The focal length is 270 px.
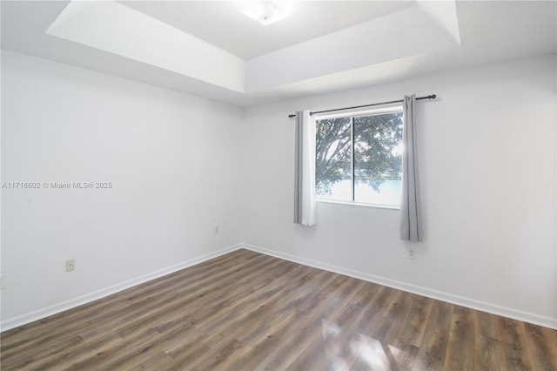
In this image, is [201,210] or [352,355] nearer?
[352,355]

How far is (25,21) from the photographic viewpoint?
6.08ft

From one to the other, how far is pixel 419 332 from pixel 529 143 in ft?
6.33

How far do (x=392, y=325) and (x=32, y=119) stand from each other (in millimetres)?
3634

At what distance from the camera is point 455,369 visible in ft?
5.96

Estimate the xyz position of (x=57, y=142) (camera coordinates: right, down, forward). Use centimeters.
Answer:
(-208, -40, 252)

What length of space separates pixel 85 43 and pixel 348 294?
133 inches

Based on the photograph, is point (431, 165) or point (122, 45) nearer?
point (122, 45)

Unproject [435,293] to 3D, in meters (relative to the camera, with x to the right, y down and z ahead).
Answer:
(1.66, 1.14, 2.83)

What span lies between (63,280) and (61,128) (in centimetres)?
146

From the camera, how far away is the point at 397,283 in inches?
121

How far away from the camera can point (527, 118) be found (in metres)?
2.41

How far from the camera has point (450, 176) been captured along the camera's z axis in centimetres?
276

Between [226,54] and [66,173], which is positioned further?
[226,54]

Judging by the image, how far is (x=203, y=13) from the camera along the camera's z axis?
242 centimetres

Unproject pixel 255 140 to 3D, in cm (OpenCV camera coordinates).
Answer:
(-38, -73, 437)

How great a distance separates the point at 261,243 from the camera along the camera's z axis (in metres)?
4.34

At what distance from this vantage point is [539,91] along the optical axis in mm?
2363

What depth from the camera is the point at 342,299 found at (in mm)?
2818

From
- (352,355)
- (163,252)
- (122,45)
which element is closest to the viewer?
(352,355)

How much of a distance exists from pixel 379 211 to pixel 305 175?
3.47 feet

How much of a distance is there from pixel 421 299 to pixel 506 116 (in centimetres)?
196

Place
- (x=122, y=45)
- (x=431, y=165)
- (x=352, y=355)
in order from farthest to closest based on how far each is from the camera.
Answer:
(x=431, y=165), (x=122, y=45), (x=352, y=355)
